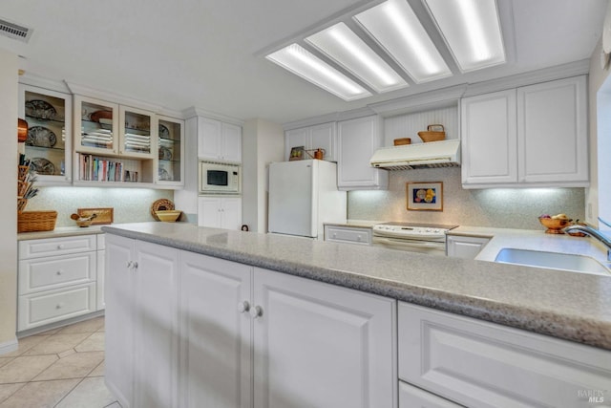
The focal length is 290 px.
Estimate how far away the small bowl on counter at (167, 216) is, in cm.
390.3
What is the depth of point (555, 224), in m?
2.588
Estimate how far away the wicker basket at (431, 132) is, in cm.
337.5
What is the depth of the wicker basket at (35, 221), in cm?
284.0
